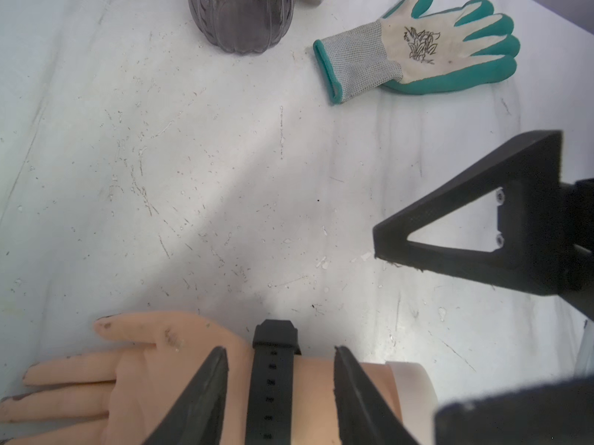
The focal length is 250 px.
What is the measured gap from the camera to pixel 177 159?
21.3cm

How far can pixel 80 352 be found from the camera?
168 mm

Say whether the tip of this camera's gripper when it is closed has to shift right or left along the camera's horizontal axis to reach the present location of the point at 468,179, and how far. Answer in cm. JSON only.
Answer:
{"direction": "right", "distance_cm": 8.3}

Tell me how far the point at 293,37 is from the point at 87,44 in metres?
0.205

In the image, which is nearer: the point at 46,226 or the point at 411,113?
the point at 46,226

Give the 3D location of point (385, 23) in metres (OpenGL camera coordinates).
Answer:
(0.092, 0.194, -0.262)

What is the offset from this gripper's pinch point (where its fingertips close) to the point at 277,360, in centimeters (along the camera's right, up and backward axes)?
(-0.6, -2.2, -4.3)

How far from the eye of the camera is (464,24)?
272 mm

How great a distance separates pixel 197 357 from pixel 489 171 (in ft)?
0.585

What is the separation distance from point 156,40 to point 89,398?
11.44 inches

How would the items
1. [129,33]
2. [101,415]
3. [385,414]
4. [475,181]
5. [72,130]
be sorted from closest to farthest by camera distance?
[385,414] → [475,181] → [101,415] → [72,130] → [129,33]

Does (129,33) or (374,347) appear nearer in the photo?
(374,347)

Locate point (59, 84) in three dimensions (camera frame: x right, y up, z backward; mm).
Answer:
(-219, 119, -216)

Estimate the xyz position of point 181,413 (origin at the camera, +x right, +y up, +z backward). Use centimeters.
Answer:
(-3.0, -4.5, -6.2)

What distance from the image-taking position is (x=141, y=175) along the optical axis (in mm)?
206

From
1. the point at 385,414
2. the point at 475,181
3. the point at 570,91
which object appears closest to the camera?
the point at 385,414

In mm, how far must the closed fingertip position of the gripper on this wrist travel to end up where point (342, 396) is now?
23

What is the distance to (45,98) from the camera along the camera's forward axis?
0.211m

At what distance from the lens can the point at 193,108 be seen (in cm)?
22.8

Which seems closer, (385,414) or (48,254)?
(385,414)

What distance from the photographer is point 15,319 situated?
0.167 m

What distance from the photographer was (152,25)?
9.69 inches

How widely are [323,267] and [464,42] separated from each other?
265 millimetres

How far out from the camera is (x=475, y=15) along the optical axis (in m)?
0.278

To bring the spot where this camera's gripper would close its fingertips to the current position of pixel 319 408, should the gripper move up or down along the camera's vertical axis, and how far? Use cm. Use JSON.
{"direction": "down", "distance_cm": 4.2}

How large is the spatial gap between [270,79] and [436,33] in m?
0.180

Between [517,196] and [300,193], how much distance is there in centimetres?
14.3
